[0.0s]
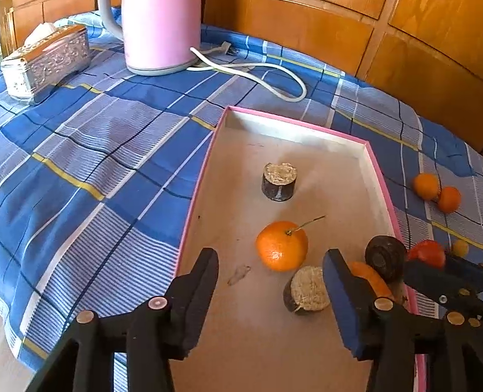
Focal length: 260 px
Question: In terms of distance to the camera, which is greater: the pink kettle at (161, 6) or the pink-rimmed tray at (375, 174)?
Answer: the pink kettle

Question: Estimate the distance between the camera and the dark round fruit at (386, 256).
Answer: 18.5 centimetres

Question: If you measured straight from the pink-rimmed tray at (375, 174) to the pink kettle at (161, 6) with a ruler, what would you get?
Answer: 39.3 centimetres

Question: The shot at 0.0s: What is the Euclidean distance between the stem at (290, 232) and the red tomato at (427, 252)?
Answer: 10.1 centimetres

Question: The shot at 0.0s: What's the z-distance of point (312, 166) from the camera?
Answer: 28.6 centimetres

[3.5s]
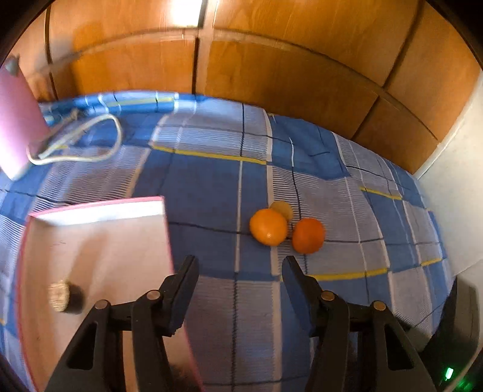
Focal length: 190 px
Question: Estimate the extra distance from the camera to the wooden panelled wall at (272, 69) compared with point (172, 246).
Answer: 9.2 centimetres

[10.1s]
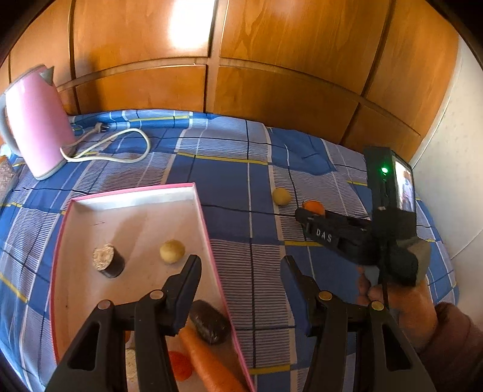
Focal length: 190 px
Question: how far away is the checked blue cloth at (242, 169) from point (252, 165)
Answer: 2.2 centimetres

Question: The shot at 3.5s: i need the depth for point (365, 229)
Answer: 22.5 centimetres

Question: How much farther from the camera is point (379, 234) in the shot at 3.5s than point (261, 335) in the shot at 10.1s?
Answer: 6.0 centimetres

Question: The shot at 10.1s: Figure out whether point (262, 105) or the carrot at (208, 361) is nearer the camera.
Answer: the carrot at (208, 361)

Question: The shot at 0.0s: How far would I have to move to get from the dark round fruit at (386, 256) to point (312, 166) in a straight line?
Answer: 13.7 centimetres

